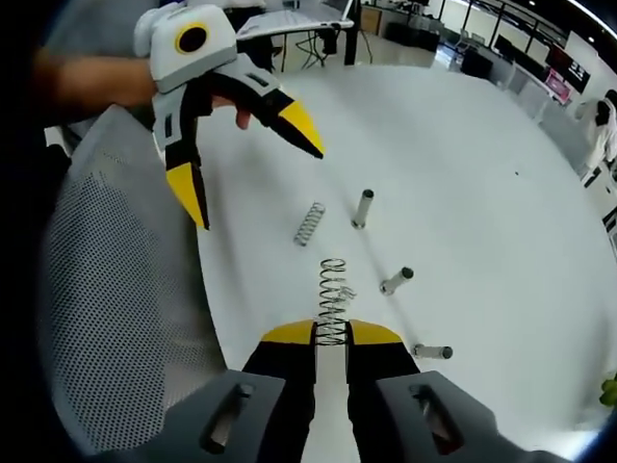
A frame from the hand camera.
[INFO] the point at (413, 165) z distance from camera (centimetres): 30.3
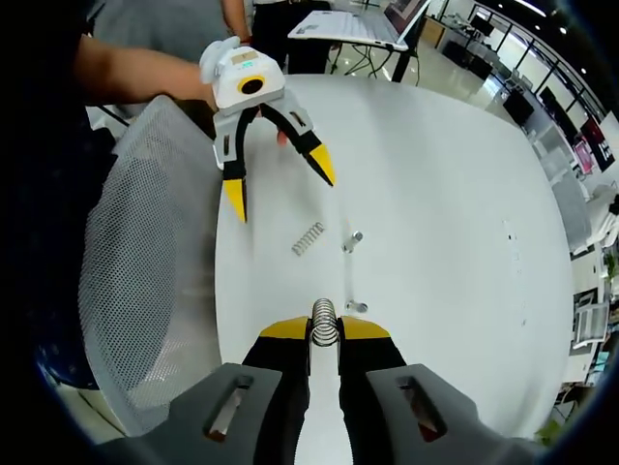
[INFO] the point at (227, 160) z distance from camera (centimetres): 20.1
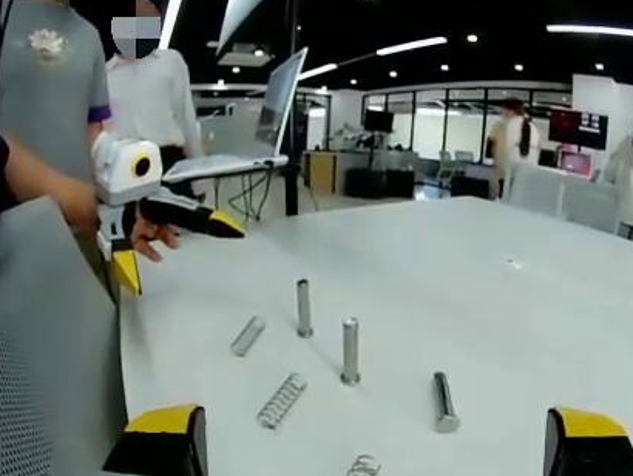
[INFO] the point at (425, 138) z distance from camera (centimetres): 510.2
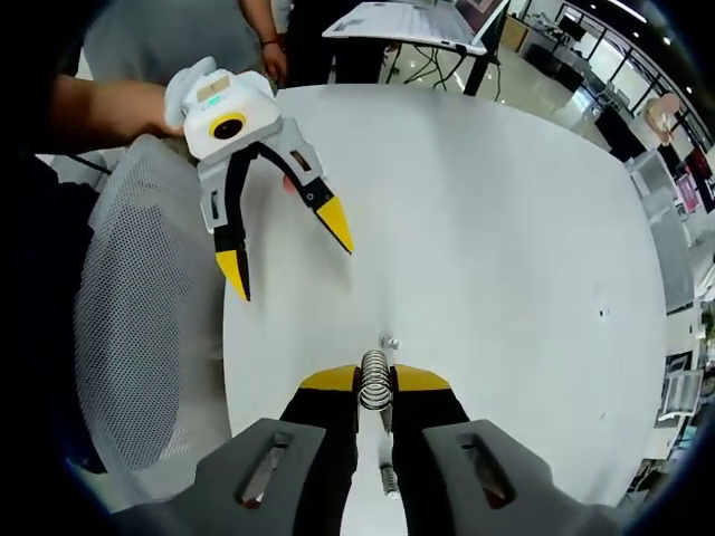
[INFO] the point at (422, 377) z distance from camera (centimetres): 9.2
